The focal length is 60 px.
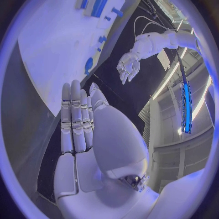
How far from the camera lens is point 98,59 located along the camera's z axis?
0.351 meters

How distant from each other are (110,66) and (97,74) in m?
0.245

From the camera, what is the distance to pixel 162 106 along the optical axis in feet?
7.541

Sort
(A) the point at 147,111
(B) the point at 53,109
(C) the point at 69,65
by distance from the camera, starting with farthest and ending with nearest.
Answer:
1. (A) the point at 147,111
2. (B) the point at 53,109
3. (C) the point at 69,65

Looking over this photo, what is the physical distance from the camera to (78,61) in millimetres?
175

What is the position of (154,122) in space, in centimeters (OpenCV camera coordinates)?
(164.4, 38.2, 176.8)

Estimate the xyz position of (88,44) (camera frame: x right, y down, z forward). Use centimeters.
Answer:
(-6.5, -17.8, 15.8)

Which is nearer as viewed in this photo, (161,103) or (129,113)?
(129,113)

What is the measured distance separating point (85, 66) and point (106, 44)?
215 millimetres

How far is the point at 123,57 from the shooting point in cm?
25.9

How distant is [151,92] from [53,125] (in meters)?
1.330

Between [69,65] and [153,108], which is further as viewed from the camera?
[153,108]

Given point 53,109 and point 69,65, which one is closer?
point 69,65

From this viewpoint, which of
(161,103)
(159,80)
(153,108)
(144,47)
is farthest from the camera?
(161,103)

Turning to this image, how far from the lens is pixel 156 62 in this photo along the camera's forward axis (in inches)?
27.86

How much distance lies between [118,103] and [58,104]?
3.158 feet

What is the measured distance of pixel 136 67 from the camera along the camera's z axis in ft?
0.843

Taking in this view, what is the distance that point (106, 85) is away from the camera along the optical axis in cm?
100.5

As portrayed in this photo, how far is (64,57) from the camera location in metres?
0.105

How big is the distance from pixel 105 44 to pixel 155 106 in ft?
9.037

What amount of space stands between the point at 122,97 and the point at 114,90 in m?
0.180

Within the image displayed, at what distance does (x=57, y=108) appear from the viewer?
0.192 meters

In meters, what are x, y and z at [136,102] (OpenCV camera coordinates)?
(0.553, -0.098, 1.088)
